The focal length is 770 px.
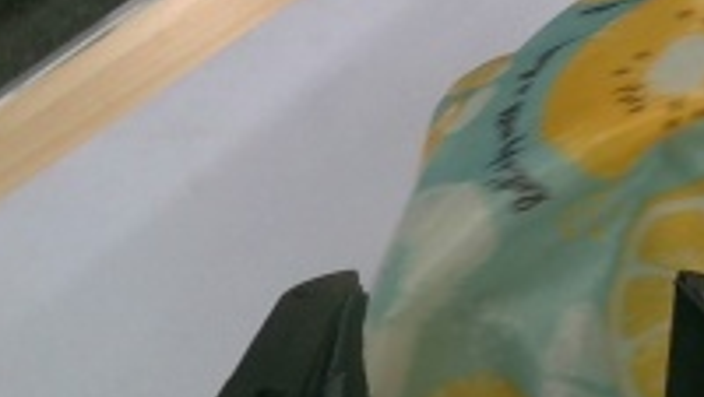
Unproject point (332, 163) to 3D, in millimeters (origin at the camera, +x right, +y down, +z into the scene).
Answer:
(-9, -18, 430)

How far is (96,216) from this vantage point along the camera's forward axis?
42.8cm

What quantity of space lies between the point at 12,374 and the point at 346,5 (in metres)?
0.276

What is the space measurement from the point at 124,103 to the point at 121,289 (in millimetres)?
123

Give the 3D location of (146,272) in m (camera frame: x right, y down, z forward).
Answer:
(-0.105, 0.039, 0.410)

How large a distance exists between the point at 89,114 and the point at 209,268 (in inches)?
5.20

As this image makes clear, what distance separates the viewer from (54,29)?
1378 mm

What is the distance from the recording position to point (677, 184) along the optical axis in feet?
0.421

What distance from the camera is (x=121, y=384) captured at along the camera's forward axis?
38.3cm

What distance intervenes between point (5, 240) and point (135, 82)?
0.120m

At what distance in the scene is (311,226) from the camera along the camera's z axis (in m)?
0.413

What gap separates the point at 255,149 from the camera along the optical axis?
438 mm

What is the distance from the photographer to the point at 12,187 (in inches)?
17.56

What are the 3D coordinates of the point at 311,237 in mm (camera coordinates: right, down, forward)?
(-20, 21, 410)

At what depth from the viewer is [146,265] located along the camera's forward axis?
1.351 ft

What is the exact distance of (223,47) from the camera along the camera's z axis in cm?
47.4

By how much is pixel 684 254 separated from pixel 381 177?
303mm

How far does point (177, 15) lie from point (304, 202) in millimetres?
166
